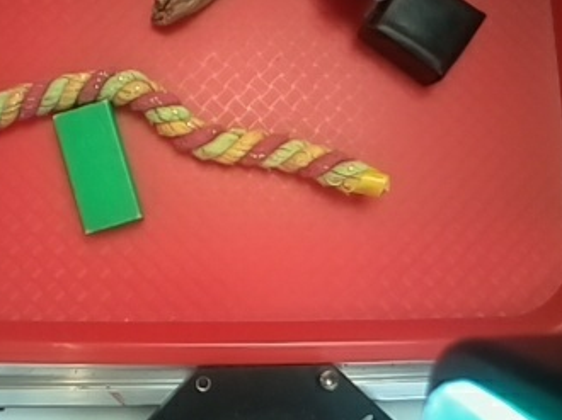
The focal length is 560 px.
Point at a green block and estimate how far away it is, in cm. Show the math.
Location: (97, 169)
Edges: (80, 107), (115, 228)
Size in pixels = √((115 − 80)² + (228 − 107)²) = 126 px
Actual size ≈ 6.0 cm
Depth = focal length × actual size / size in pixels = 560 × 6.0 / 126 = 26.7 cm
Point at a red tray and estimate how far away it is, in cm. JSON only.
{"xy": [215, 293], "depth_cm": 27.7}
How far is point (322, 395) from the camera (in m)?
0.257
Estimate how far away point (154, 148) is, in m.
0.282
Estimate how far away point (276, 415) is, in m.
0.253
